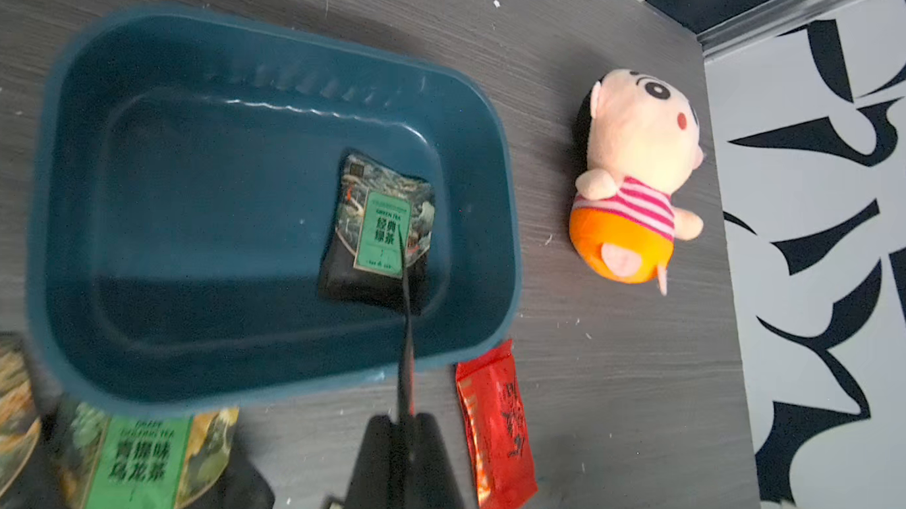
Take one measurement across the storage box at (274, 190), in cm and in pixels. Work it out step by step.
Real size ≈ 16.3 cm
Opposite edges: (274, 27), (274, 396)
Size in the image = 396 − 27 = 369 px
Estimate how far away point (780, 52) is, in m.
0.611
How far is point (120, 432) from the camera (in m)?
0.202
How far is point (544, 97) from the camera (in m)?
0.437
